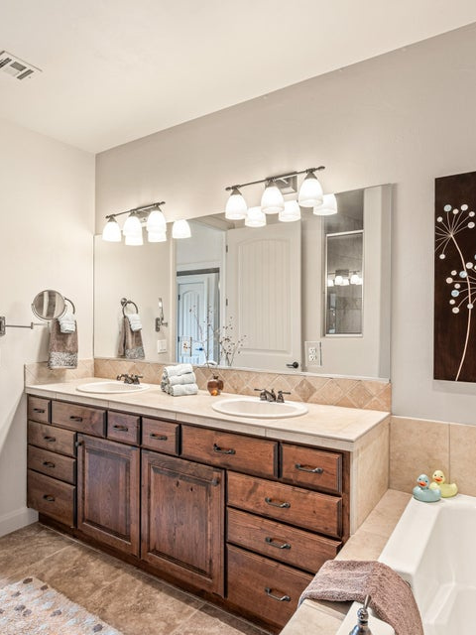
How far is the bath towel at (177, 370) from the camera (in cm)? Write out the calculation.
Edges: (162, 373), (193, 367)
Actual span ≈ 19.6 cm
Span in pixels = sqrt((193 - 162)^2 + (373 - 367)^2) = 32 px
Focal length ≈ 400 px
Distance = focal length * actual span / span in pixels = 400 * 19.6 / 32 = 245.0 cm
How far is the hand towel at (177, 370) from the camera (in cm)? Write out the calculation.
Edges: (162, 373), (193, 367)
Actual span ≈ 19.6 cm
Span in pixels = sqrt((193 - 162)^2 + (373 - 367)^2) = 32 px
Distance = focal length * actual span / span in pixels = 400 * 19.6 / 32 = 245.0 cm
